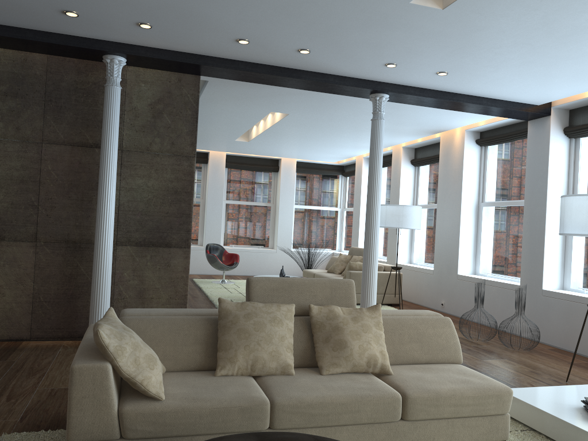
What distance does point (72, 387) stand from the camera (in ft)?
7.94

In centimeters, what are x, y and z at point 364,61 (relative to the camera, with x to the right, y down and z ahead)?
(71, -160, 513)

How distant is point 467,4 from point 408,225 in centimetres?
456

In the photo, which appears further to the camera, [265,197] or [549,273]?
[265,197]

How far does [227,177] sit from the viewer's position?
42.3 ft

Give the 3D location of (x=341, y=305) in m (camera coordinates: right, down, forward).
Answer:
(0.33, 0.60, 3.57)

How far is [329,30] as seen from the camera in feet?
14.3

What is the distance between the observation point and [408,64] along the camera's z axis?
16.9ft

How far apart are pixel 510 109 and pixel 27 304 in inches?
233

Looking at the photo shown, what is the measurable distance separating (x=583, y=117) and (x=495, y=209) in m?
1.98

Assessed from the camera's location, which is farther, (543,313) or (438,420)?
(543,313)

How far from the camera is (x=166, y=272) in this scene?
552 cm

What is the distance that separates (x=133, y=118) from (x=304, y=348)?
3345 mm

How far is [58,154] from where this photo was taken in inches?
205

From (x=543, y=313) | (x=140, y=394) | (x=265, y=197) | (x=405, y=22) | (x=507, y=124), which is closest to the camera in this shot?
(x=140, y=394)

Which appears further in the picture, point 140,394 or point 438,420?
point 438,420

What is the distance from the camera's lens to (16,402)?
3.47 m

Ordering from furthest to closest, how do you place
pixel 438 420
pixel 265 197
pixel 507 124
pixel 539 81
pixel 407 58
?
pixel 265 197 → pixel 507 124 → pixel 539 81 → pixel 407 58 → pixel 438 420

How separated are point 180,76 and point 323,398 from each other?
13.1 ft

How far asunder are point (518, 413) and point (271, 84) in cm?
408

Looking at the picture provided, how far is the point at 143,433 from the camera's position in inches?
98.7

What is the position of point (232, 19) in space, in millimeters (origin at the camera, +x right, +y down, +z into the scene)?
(-514, -1677, 4242)

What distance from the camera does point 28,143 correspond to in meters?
5.12
